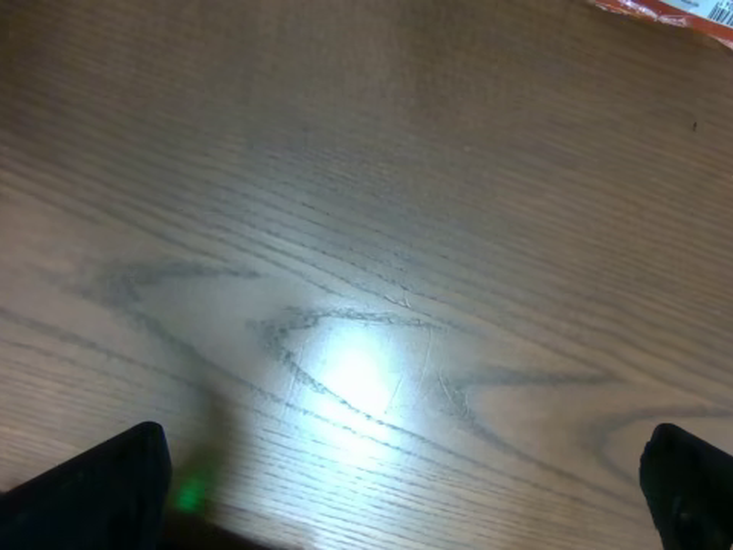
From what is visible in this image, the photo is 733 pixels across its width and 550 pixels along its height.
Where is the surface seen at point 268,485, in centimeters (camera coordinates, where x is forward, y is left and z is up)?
(32.4, 6.3, -13.6)

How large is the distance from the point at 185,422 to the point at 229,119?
0.183 m

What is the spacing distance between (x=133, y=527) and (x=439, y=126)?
214 millimetres

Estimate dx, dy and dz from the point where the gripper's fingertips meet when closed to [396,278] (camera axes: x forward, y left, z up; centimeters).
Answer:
(18.0, -1.1, 3.2)

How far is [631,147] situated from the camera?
0.805ft

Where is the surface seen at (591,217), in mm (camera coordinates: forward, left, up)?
(258, -121, 31)

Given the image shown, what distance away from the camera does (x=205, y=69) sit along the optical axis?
24.7 cm

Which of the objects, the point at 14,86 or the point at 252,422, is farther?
the point at 252,422

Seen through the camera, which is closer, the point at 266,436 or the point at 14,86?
the point at 14,86

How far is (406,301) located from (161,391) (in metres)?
0.158

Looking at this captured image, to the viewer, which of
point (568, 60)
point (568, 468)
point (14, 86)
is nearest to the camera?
point (568, 60)

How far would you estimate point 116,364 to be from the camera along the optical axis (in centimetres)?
30.1

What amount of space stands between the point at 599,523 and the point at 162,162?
35.0 centimetres

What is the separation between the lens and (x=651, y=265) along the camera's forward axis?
10.39 inches

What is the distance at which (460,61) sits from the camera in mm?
238

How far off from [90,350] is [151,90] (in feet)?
0.502

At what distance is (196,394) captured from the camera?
0.305 metres

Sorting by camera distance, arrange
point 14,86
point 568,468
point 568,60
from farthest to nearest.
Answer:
point 568,468 → point 14,86 → point 568,60

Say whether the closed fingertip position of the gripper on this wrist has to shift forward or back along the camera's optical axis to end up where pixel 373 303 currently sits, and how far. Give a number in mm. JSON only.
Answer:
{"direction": "forward", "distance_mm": 185}

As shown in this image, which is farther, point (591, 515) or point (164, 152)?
point (591, 515)

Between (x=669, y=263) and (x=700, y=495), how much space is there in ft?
0.744

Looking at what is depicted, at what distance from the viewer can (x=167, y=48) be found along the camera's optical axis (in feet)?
0.804

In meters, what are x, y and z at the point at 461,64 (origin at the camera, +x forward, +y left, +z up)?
(0.239, -0.047, 0.102)

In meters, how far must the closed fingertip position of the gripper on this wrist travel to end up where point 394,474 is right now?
0.241

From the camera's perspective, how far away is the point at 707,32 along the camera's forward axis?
8.47 inches

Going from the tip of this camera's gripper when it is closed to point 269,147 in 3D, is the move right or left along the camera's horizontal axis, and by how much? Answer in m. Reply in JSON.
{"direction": "left", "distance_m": 0.055}

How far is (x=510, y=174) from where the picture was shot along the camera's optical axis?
0.254m
